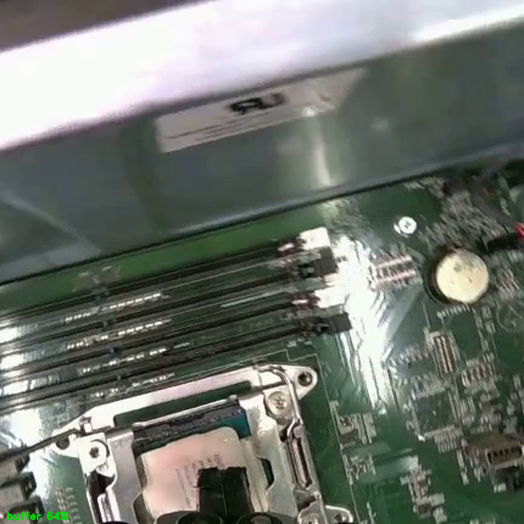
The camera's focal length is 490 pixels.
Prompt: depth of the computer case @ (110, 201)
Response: 0.108 metres.

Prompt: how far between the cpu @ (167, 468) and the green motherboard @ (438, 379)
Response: 0.109 metres.

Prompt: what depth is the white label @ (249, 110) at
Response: 0.072 metres.

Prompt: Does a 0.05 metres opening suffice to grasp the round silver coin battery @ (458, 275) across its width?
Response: Yes.

